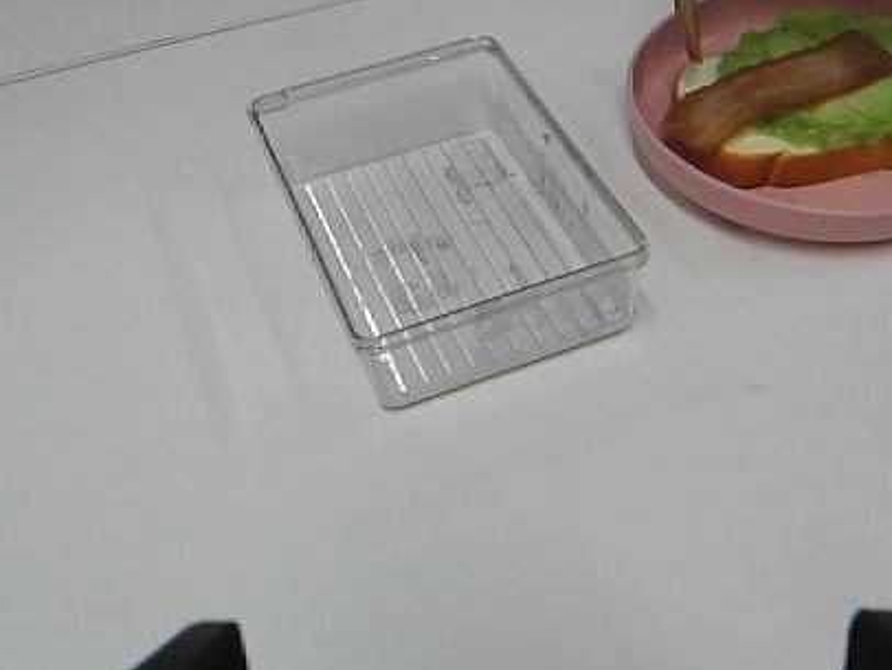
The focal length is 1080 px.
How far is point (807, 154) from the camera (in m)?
0.538
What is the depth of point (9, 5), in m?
0.705
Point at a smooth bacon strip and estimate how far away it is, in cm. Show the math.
Pixel: (849, 60)
Opposite edges: (665, 136), (879, 45)
Span in pixels = √((879 − 665)² + (136 − 45)²) = 233 px
Physical span ≈ 12.4 cm
Depth = focal length × physical span ÷ span in pixels = 1080 × 12.4 ÷ 233 = 57.5 cm
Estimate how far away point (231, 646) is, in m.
0.112
